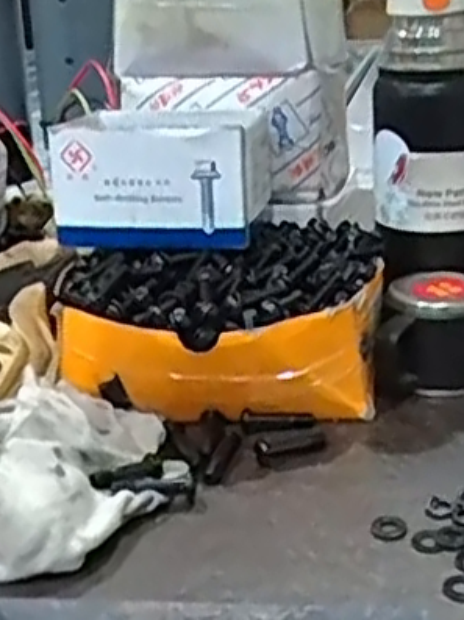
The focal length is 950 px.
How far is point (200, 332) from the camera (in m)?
0.52
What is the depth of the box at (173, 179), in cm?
57.7
